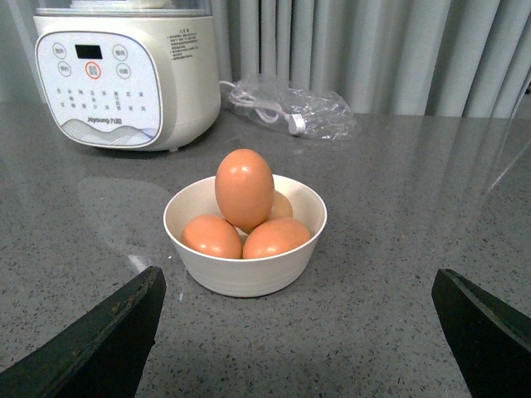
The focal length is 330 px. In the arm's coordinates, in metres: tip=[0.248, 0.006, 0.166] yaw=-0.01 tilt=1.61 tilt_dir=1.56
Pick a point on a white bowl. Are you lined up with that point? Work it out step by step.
White bowl: at (241, 278)
Going straight down, the gripper lands: below the image
Error right in the image: about -0.025 m
Error up in the image: about 0.084 m
Image right, in the arm's axes = (cos(yaw), sin(yaw)) = (cos(-0.01), sin(-0.01)) = (1.000, -0.010)
Image up, in the arm's axes = (-sin(yaw), cos(yaw)) = (0.010, 1.000)
Move = error right * image right + error up * image up = -0.025 * (1.000, -0.010) + 0.084 * (0.010, 1.000) = (-0.024, 0.084) m
New position = tip + move = (0.248, 0.006) + (-0.024, 0.084) = (0.224, 0.090) m
Distance to move = sqrt((-0.024)^2 + 0.084^2) = 0.087 m
Lined up (within 0.02 m)? 0.087 >= 0.02, so no
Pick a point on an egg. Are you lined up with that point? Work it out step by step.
Egg: at (244, 189)
Going straight down, the gripper lands: below the image
Error right in the image: about -0.023 m
Error up in the image: about 0.124 m
Image right, in the arm's axes = (cos(yaw), sin(yaw)) = (cos(-0.01), sin(-0.01)) = (1.000, -0.010)
Image up, in the arm's axes = (-sin(yaw), cos(yaw)) = (0.010, 1.000)
Move = error right * image right + error up * image up = -0.023 * (1.000, -0.010) + 0.124 * (0.010, 1.000) = (-0.022, 0.124) m
New position = tip + move = (0.248, 0.006) + (-0.022, 0.124) = (0.226, 0.130) m
Distance to move = sqrt((-0.022)^2 + 0.124^2) = 0.126 m
Lined up (within 0.02 m)? 0.126 >= 0.02, so no
